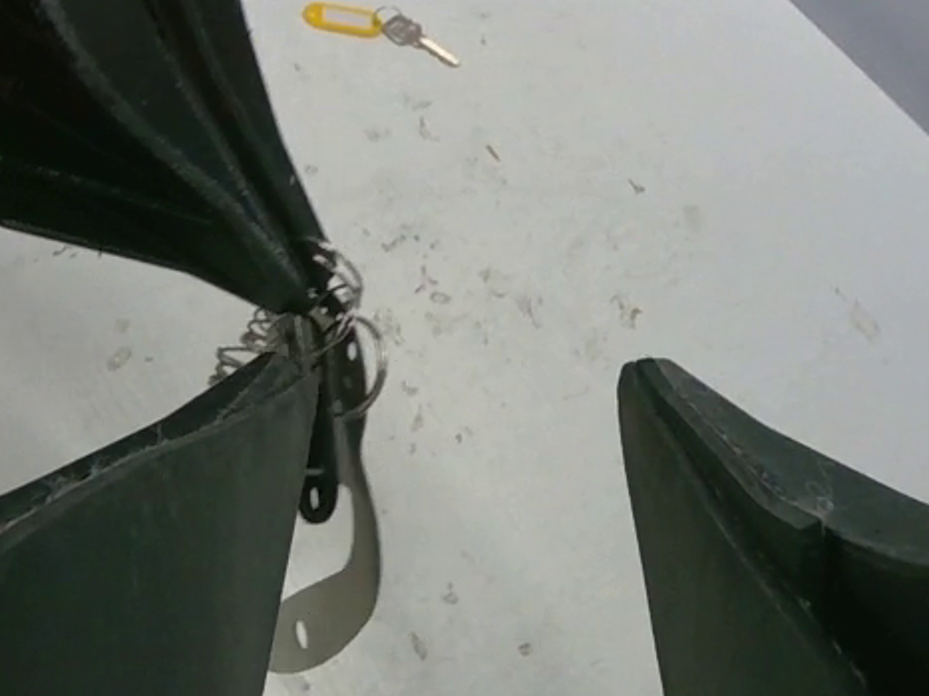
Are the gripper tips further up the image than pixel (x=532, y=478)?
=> Yes.
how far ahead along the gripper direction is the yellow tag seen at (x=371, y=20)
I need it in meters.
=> About 0.385 meters along the axis.
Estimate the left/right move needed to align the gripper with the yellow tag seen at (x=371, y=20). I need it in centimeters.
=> For the yellow tag seen at (x=371, y=20): 6.4 centimeters to the left.
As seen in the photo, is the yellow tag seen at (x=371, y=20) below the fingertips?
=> No.
